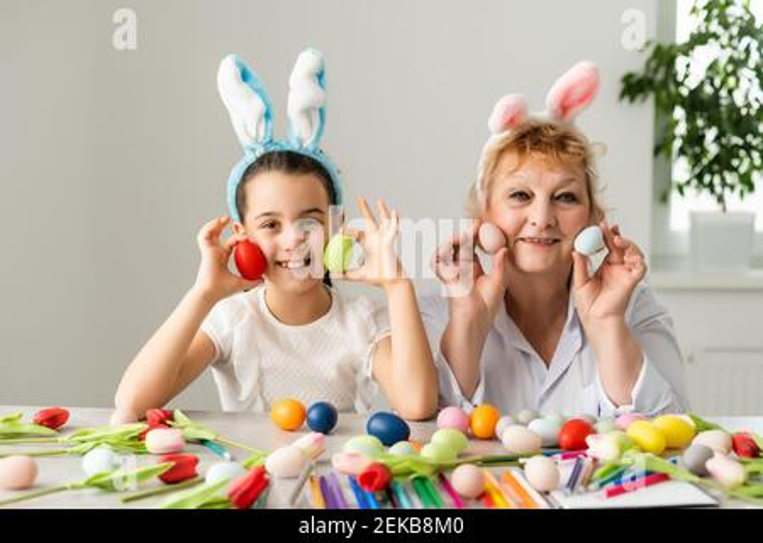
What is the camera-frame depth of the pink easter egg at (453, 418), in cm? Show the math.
Opposite edges: (436, 419), (469, 419)
Physical size across the view ~ 4.0 cm
Size in the image = 469 - 436 = 33 px
Focal length ~ 950 px
Distance = focal length * physical size / size in the image = 950 * 4.0 / 33 = 115.2 cm
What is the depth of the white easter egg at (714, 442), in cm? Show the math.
Opposite edges: (692, 441), (732, 444)
Physical size across the view ~ 4.4 cm
Size in the image = sqrt((732 - 692)**2 + (444 - 441)**2) = 40 px
Distance = focal length * physical size / size in the image = 950 * 4.4 / 40 = 104.5 cm
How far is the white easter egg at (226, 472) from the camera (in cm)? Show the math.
Opposite edges: (203, 476), (243, 467)
Physical size across the view ~ 3.9 cm
Size in the image = sqrt((243 - 203)**2 + (476 - 467)**2) = 41 px
Distance = focal length * physical size / size in the image = 950 * 3.9 / 41 = 90.4 cm
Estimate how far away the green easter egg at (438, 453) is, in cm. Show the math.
Opposite edges: (420, 449), (457, 456)
Physical size across the view ~ 3.8 cm
Size in the image = sqrt((457 - 420)**2 + (456 - 449)**2) = 38 px
Distance = focal length * physical size / size in the image = 950 * 3.8 / 38 = 95.0 cm
